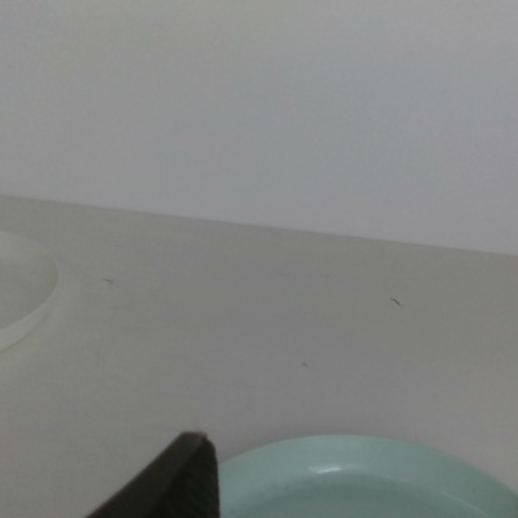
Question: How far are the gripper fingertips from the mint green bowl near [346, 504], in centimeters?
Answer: 23.6

